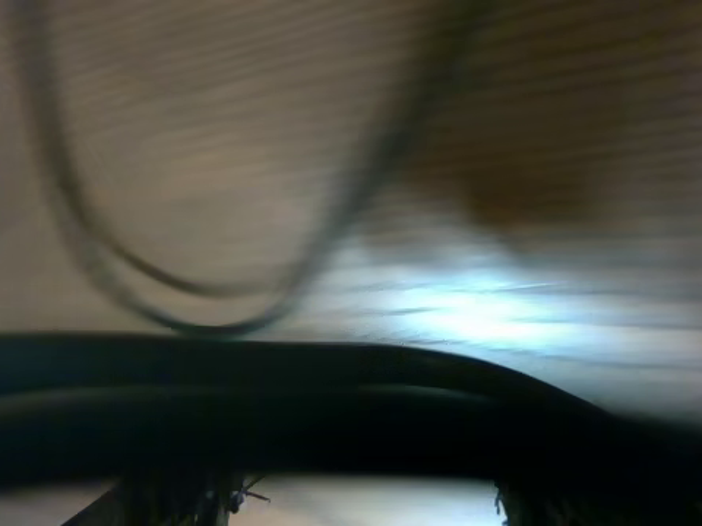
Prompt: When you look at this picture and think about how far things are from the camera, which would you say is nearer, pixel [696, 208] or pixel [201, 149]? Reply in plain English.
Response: Pixel [696, 208] is in front.

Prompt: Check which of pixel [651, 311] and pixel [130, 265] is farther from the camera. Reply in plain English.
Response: I'd go with pixel [130, 265].

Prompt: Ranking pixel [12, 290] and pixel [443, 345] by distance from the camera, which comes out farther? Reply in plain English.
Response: It's pixel [12, 290].

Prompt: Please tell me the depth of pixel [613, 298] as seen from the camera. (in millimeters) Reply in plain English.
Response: It's about 128 mm away.

